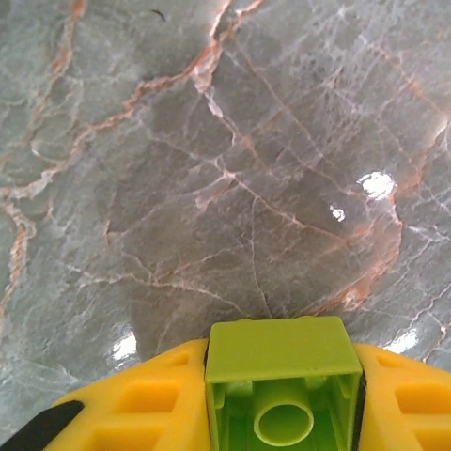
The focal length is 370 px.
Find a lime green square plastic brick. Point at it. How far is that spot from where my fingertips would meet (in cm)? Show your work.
Where the fingertips would meet: at (283, 363), depth: about 9.4 cm
Lime green square plastic brick: at (282, 378), depth: about 7.4 cm
Forward = object depth - fingertip depth = 7.4 - 9.4 = -2.0 cm
Right of the fingertips: about -0.1 cm
Down from the fingertips: about -0.4 cm
Total distance = sqrt(forward^2 + right^2 + down^2) = sqrt((-2.0)^2 + (-0.1)^2 + (-0.4)^2) = 2.0 cm
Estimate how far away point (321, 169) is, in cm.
8.5
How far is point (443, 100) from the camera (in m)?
0.084
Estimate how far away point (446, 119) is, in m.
0.086
